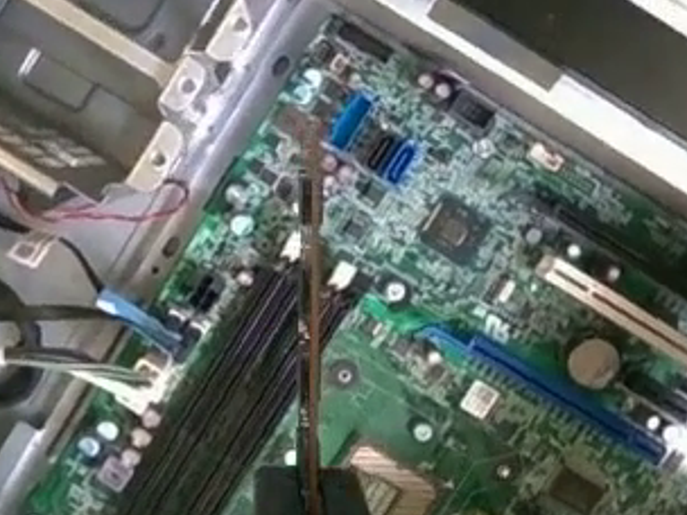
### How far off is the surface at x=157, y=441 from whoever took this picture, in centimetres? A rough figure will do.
around 35 cm

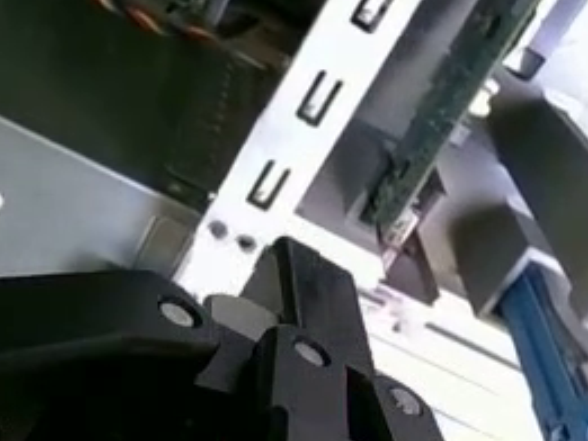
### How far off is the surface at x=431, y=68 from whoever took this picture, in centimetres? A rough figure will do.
around 35 cm

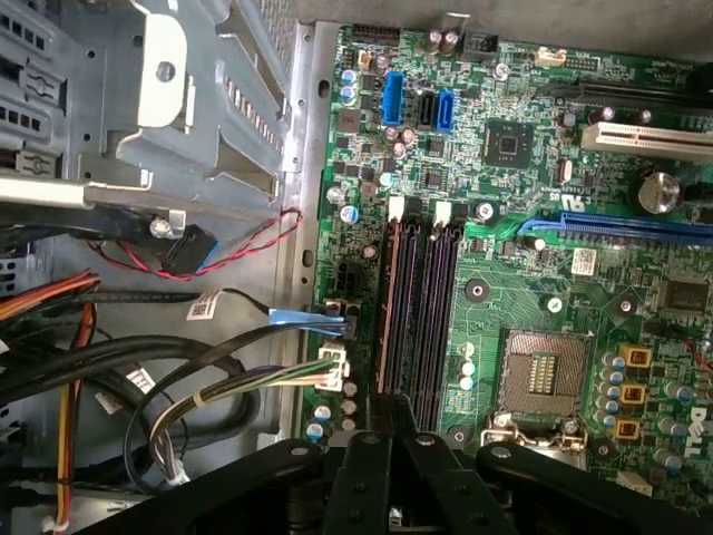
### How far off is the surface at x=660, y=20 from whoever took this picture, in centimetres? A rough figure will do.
around 18 cm

